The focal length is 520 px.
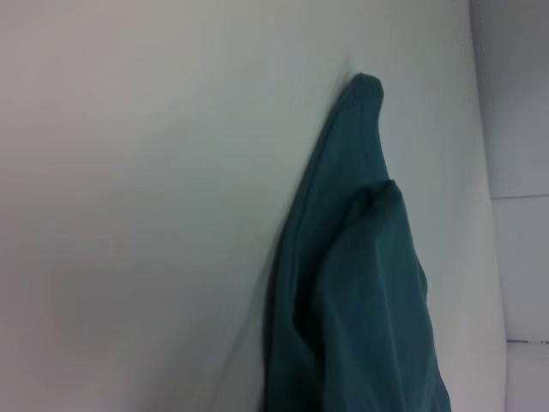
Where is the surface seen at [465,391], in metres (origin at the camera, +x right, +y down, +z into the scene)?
(0.227, 0.210, 0.609)

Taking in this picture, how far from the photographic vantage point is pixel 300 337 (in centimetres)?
19.9

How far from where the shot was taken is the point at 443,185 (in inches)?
21.50

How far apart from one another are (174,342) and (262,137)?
0.086 m

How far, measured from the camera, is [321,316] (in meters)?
0.208

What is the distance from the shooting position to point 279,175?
20.7cm

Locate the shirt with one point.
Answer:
(360, 293)

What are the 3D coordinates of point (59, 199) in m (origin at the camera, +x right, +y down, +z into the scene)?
(-0.044, -0.002, 0.112)

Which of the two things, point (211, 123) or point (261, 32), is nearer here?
point (211, 123)

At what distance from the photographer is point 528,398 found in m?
1.049

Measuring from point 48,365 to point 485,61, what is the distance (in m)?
0.873

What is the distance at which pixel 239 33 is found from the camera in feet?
0.606

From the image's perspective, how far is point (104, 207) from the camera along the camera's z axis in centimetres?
12.3

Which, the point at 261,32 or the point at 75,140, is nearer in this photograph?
the point at 75,140

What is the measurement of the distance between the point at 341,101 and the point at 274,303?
0.124 m

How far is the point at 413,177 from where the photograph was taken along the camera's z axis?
0.426 m

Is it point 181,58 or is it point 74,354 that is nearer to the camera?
point 74,354

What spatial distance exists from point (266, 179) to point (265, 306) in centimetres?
4.7
